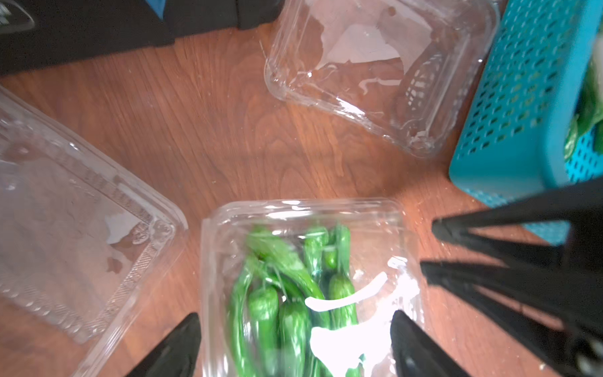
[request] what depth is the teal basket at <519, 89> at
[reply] 179mm
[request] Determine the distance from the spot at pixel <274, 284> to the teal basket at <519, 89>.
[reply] 237mm
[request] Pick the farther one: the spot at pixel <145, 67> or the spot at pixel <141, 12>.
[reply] the spot at pixel <145, 67>
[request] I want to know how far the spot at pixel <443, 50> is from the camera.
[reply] 229mm
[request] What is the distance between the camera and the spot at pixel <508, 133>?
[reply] 167mm
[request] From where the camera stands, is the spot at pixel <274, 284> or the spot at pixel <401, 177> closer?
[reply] the spot at pixel <274, 284>
